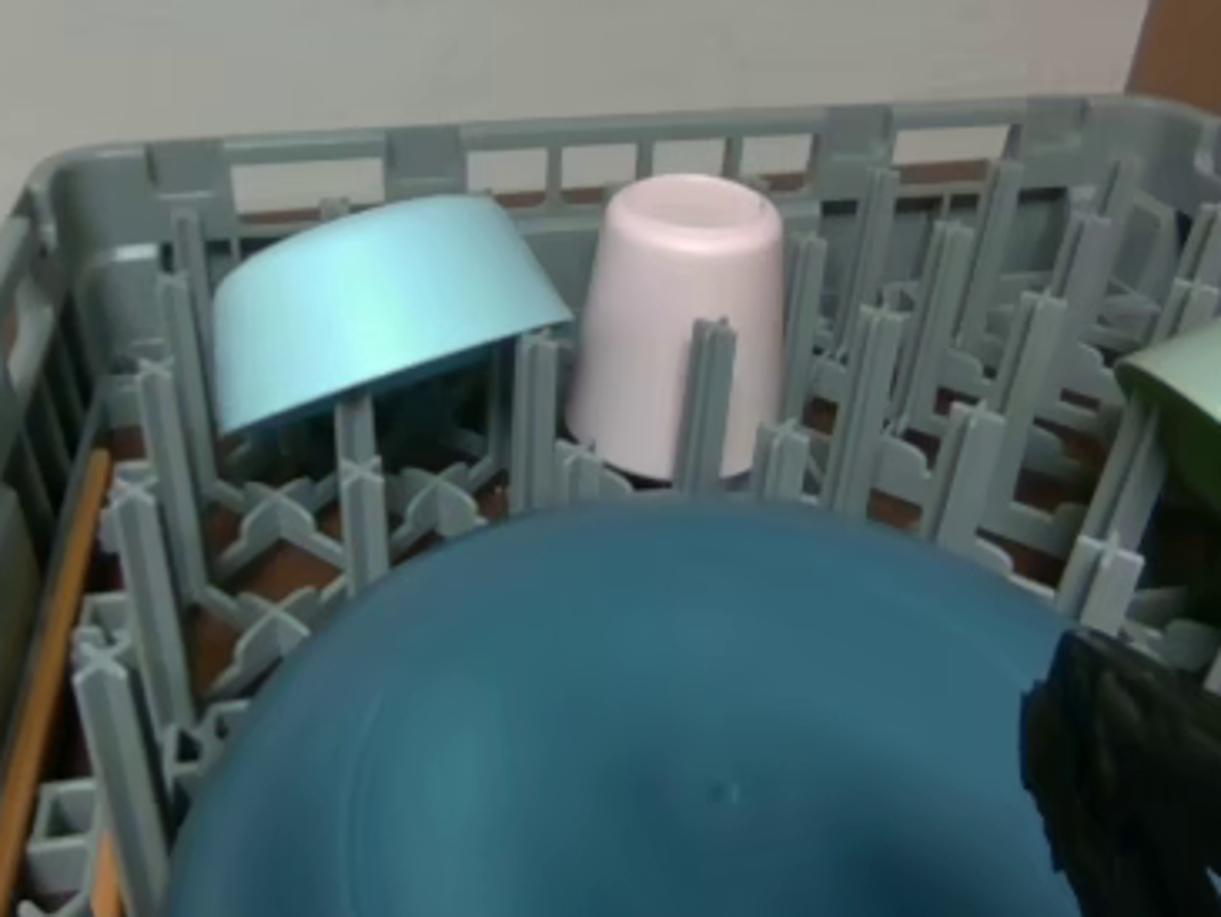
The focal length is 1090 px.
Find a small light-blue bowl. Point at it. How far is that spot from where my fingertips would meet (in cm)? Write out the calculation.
Where the fingertips would meet: at (479, 729), depth ≈ 9.5 cm
Small light-blue bowl: at (413, 282), depth ≈ 30.4 cm
Forward = object depth − fingertip depth = 30.4 − 9.5 = 20.9 cm
Right of the fingertips ≈ -1.9 cm
Down from the fingertips ≈ -4.8 cm
Total distance = √(forward² + right² + down²) = √(20.9² + (-1.9)² + (-4.8)²) = 21.5 cm
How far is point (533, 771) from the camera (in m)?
0.172
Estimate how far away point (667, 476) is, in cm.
34.2
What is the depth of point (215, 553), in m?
0.340
